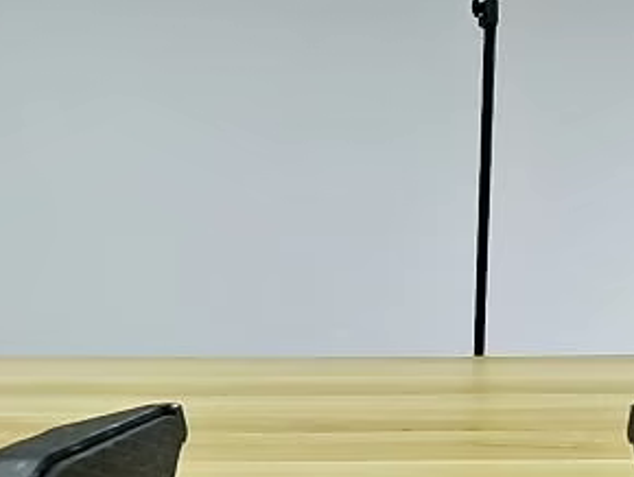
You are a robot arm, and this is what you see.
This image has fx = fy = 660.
1. What depth does the camera see the surface at 344,445 at?
59.8 cm
2. the depth at the surface at 318,456?
57.6 cm
3. Which is nearer to the camera, would you say: the surface at 442,438 or the surface at 95,454?
The surface at 95,454
4. distance from camera to the surface at 302,464?
55.4 cm
5. How far does the camera sit from the surface at 132,469?
8.6 cm
